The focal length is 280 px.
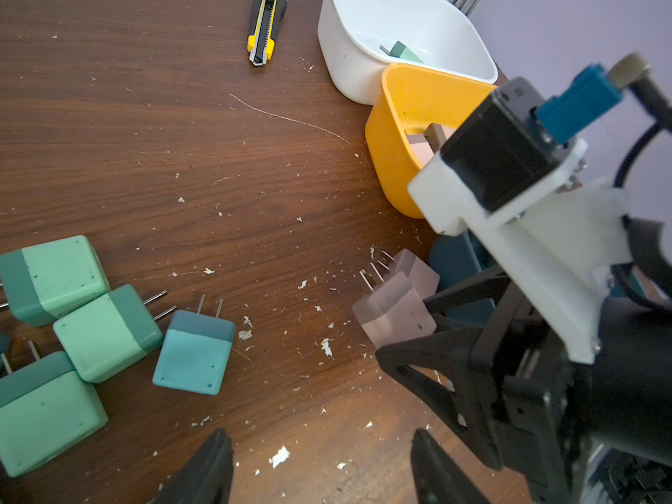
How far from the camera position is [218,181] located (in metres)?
0.260

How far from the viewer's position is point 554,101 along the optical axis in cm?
9.9

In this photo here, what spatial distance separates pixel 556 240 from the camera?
11.0cm

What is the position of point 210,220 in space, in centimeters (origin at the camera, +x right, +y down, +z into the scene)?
(-11.0, -2.4, 24.2)

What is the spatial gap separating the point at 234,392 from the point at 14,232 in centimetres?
18.4

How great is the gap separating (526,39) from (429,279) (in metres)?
0.594

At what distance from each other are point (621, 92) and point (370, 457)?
0.232m

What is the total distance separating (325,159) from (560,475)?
296 millimetres

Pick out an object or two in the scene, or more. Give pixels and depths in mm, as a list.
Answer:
- teal plug (193, 353): 172 mm
- table (132, 131): 248 mm

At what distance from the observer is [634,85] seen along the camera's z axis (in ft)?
0.290

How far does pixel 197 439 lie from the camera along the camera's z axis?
0.174 metres

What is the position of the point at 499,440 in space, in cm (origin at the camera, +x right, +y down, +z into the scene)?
(6.6, 7.1, 11.4)

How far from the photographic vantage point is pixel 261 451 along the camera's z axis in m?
0.185

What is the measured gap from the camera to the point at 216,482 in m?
0.072

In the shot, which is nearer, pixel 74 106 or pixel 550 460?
pixel 550 460

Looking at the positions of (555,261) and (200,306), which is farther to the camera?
(200,306)

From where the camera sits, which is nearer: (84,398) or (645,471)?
(84,398)

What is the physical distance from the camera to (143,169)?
0.777 ft
